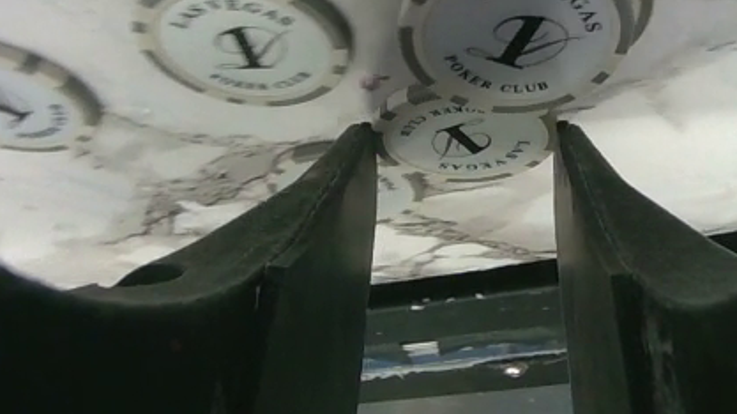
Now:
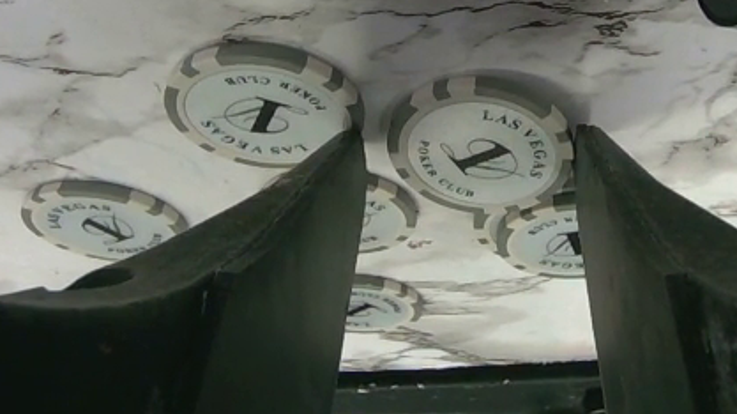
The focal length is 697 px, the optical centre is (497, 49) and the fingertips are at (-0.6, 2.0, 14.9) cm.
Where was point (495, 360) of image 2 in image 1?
[547, 252]
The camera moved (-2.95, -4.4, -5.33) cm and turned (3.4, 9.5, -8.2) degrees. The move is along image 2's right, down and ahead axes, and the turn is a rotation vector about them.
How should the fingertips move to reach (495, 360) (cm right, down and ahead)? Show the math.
Match in image 1: (547, 252)
Lens distortion: small
Without the rotation = (547, 252) rotated by (-3.4, -9.5, 8.2) degrees = (398, 296)
Shift in x = 398 - 495 = -97 px
Pixels from centre = 398 - 497 = -99 px
Depth = (focal length × move right - pixels from centre × move ahead) / shift = (697 × (-2.95) - (-99) × (-5.33)) / (-97) = (-2056.15 - 527.67) / (-97) = -2583.82 / (-97) = 26.6 cm
Right of the camera = (x - centre x) × depth / focal length = (495 - 497) × 26.6 / 697 = -0.1 cm
Down from the camera = (y - centre y) × depth / focal length = (360 - 49) × 26.6 / 697 = 11.9 cm
Offset = (right, down, depth) - fingertips = (-0.1, 11.9, 26.6) - (-0.6, 2.0, 14.9) = (0.5, 9.9, 11.7) cm
Between the fingers? no
